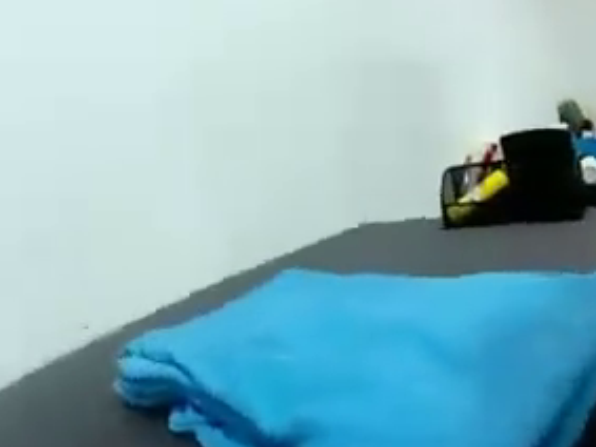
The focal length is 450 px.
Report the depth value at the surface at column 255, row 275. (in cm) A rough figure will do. Around 69 centimeters.
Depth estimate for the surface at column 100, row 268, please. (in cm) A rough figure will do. The depth is 62 centimeters.
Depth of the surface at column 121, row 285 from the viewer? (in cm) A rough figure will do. 64 centimeters.
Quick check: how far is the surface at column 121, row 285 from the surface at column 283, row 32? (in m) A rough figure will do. Estimated: 0.57 meters.
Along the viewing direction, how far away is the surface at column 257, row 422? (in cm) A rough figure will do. It's roughly 17 centimeters from the lens.
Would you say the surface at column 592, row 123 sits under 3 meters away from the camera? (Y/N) Y.
